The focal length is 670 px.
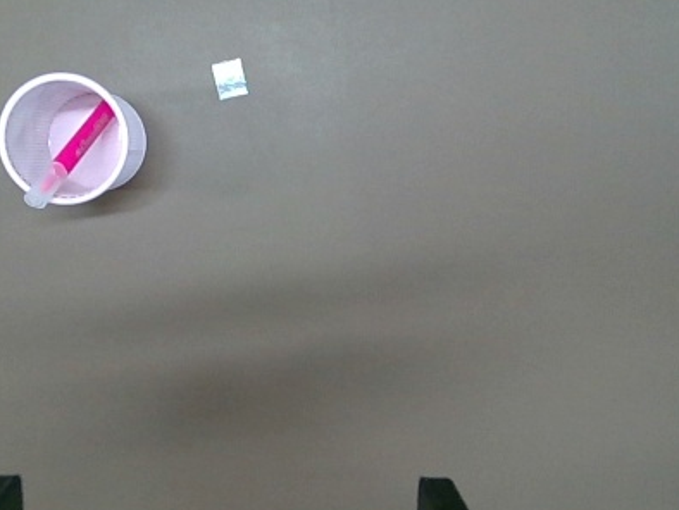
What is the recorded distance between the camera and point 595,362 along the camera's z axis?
0.609 m

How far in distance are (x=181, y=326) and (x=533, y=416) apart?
31.7 cm

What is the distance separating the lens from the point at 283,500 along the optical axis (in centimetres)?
59.4

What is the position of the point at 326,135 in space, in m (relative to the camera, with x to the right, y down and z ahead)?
(-0.011, -0.098, 0.548)

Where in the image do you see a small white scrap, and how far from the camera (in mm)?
(230,80), 531 mm

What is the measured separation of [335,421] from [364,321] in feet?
0.303

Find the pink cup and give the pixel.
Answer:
(68, 142)

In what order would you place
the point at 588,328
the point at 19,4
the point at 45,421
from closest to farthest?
the point at 19,4
the point at 45,421
the point at 588,328

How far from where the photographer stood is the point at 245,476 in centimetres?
58.6

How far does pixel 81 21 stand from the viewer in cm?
50.8

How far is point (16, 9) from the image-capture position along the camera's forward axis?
1.641 feet

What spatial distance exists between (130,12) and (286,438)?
380 mm

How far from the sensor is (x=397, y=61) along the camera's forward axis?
0.546 metres

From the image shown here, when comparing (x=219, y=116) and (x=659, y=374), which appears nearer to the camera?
(x=219, y=116)

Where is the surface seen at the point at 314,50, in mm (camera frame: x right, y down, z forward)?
(-21, -165, 536)

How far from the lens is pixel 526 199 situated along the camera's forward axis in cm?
57.8

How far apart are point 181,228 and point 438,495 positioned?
0.436 m

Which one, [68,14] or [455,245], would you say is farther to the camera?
[455,245]

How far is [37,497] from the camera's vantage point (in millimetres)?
566
